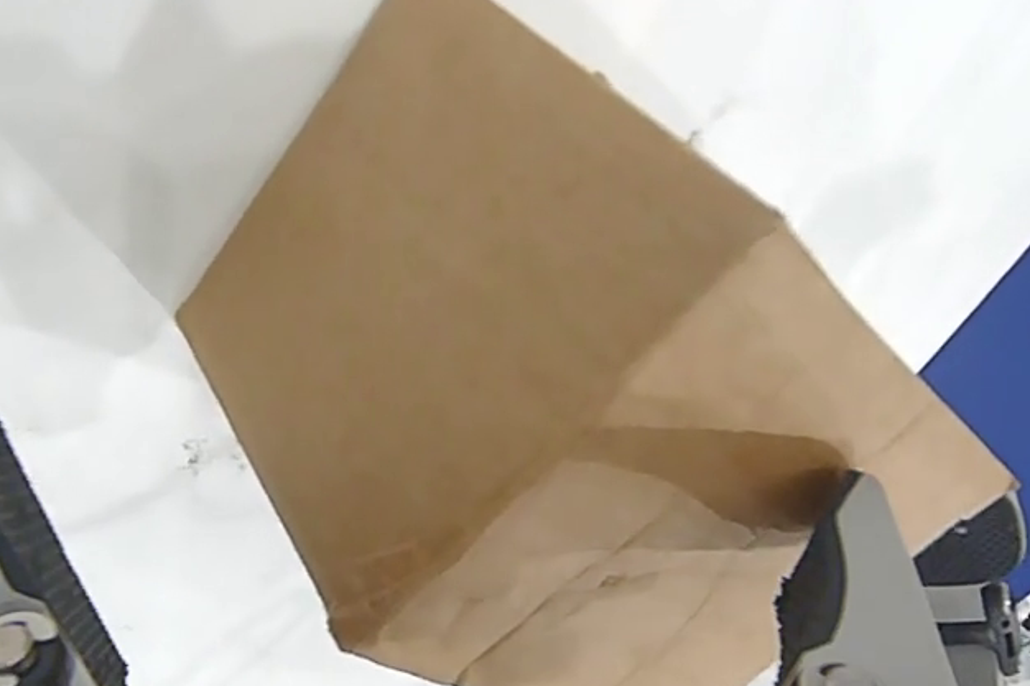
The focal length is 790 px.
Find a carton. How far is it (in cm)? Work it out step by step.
Location: (519, 336)
Opposite edges: (304, 566), (736, 185)
Apparent size = √((736 - 304)² + (566 - 185)²) = 576 px
True size ≈ 7.8 cm
Distance from the camera = focal length · true size / apparent size = 790 · 7.8 / 576 = 10.7 cm
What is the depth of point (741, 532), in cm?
12.2
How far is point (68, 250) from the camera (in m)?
0.134
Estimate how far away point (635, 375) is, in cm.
9.5
